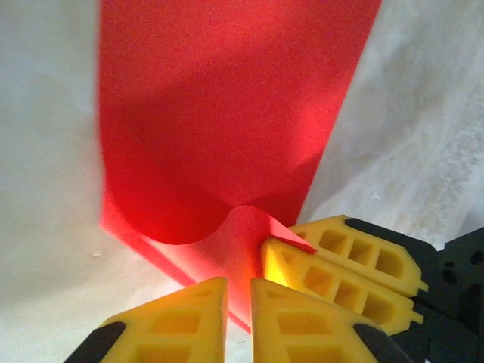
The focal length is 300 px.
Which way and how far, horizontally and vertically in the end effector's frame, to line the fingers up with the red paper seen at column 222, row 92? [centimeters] 0.6 centimeters to the left, 5.6 centimeters up
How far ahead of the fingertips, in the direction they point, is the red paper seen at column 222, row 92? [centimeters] 3.0 centimeters
